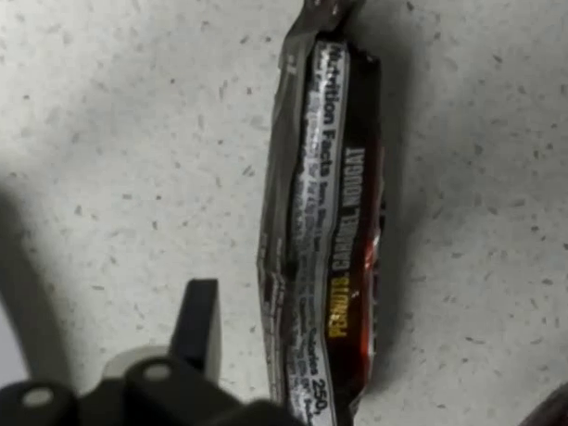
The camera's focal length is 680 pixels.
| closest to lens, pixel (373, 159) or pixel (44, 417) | pixel (44, 417) |
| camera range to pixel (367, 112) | 17.1 cm |
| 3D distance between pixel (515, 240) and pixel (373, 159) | 6.0 cm |
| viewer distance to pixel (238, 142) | 20.0 cm |
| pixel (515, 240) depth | 20.8 cm |
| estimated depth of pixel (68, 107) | 19.7 cm |
